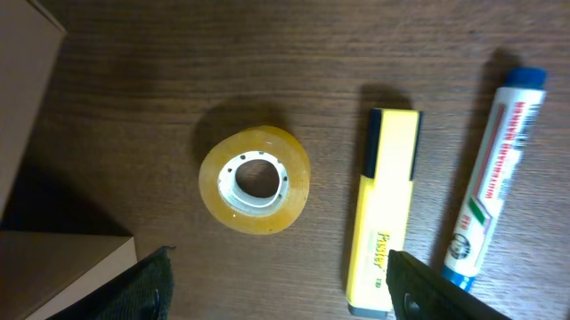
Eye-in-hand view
Which would the camera see as farther away: the point at (108,299) or the point at (126,59)?
A: the point at (108,299)
B: the point at (126,59)
Answer:
B: the point at (126,59)
What distance separates the point at (247,129) from the point at (331,93)?
A: 0.9 inches
B: 1.8 inches
C: 1.3 inches
Answer:
B: 1.8 inches
Compute the depth difference, the point at (49,236) minus the point at (35,282).
A: 2.0 inches
B: 1.2 inches
Answer:
A: 2.0 inches
Report the depth value at the point at (356,90).
A: 17.3 inches
B: 9.9 inches
C: 5.7 inches
Answer:
C: 5.7 inches
